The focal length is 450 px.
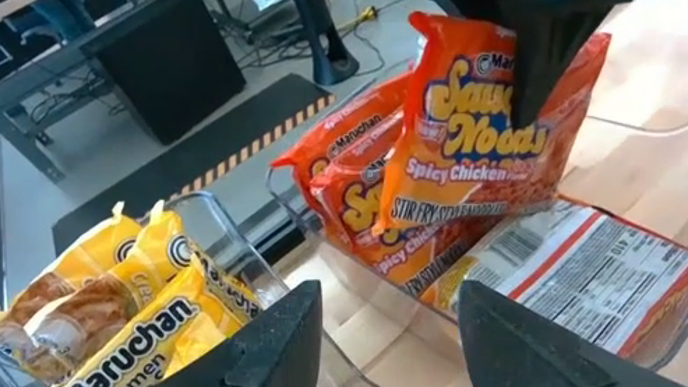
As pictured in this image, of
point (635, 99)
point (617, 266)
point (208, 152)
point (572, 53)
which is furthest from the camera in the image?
point (208, 152)

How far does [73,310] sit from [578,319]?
0.929 ft

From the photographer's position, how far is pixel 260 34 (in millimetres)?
3039

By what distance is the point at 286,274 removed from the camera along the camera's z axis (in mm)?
387

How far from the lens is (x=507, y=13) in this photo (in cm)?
22.5

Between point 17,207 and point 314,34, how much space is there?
6.239 feet

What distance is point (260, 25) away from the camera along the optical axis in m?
3.04

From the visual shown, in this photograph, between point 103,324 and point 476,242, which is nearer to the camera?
point 103,324

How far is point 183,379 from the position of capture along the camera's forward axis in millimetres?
61

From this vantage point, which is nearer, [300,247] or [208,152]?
[300,247]

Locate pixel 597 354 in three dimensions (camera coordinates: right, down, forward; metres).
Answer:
(0.039, 0.025, 0.067)

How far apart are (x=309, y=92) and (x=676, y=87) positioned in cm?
205.3

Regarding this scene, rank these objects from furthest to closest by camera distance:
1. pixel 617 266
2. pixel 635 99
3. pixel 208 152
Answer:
pixel 208 152, pixel 635 99, pixel 617 266

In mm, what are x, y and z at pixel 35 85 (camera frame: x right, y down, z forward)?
(-1560, -541, 2318)

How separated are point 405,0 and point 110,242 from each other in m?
2.83

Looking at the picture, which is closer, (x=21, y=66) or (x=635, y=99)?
(x=635, y=99)

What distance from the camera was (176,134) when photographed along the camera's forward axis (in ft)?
8.04

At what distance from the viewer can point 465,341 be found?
0.318 ft

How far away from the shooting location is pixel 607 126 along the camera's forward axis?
1.286ft

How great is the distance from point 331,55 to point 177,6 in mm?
781

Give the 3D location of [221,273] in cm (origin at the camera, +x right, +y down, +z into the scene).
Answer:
(-7.9, 5.1, 28.9)

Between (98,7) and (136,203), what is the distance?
169.0cm

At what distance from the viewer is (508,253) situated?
0.28m
